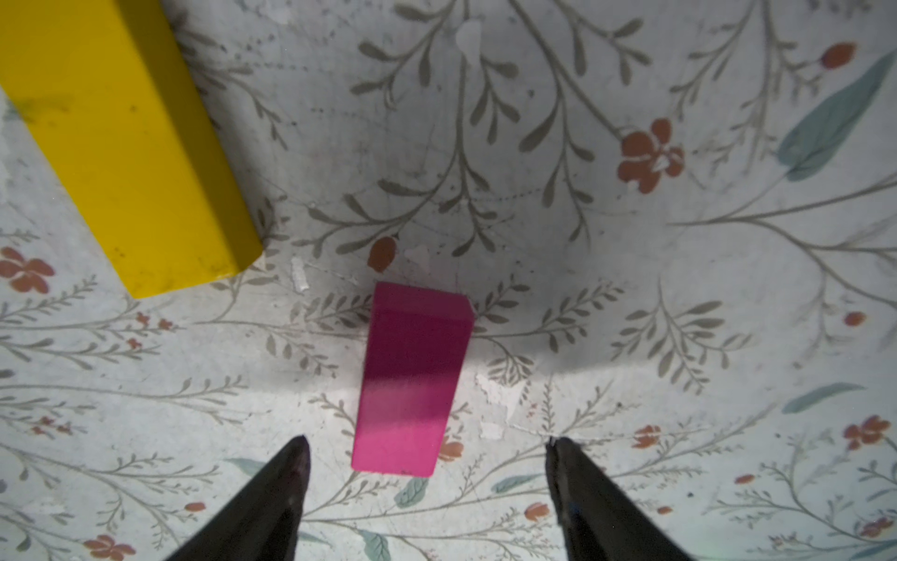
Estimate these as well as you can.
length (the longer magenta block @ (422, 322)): 6.3 centimeters
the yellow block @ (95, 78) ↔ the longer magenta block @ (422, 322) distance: 8.6 centimeters
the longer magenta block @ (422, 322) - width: 2.8 centimeters
